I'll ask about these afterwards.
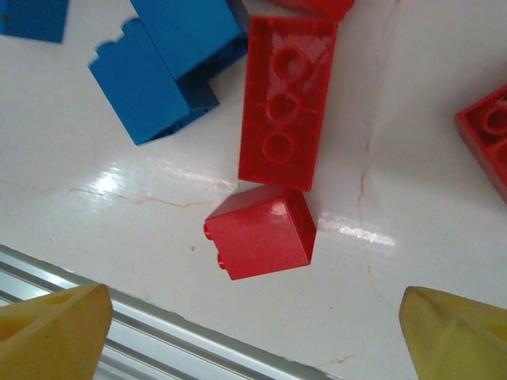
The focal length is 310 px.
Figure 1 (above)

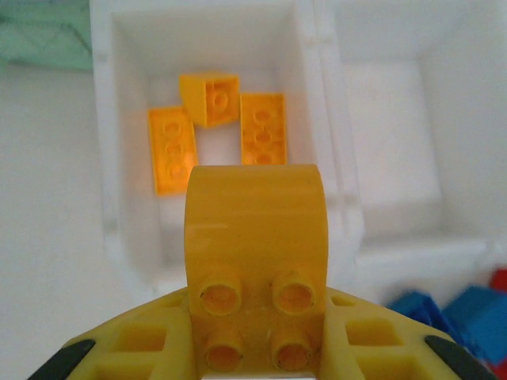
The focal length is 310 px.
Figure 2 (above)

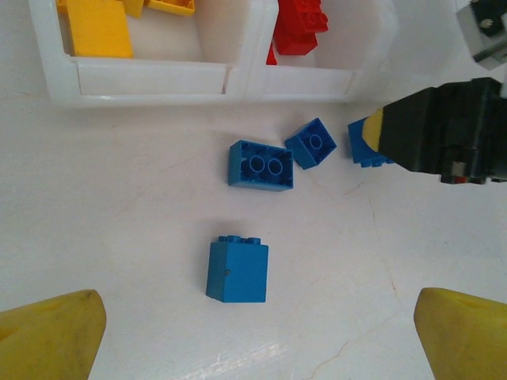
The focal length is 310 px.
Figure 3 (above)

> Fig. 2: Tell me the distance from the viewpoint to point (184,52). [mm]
206mm.
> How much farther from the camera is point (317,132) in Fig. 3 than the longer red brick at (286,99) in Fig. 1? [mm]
153mm.
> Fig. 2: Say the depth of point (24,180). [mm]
226mm.
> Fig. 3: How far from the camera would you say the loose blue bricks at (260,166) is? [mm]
239mm.
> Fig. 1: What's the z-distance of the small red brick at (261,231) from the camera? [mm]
130mm.
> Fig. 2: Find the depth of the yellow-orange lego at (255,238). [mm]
68mm.
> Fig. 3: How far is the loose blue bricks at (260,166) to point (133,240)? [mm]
105mm.
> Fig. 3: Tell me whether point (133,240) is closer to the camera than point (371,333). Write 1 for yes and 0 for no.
1
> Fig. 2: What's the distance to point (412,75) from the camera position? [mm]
253mm.
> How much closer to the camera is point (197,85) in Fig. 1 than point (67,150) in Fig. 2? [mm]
96mm.
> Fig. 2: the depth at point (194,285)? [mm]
70mm.
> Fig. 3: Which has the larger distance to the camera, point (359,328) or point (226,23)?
Point (359,328).
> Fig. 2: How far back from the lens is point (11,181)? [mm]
226mm.
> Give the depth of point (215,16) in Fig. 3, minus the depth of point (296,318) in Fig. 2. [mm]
148mm.
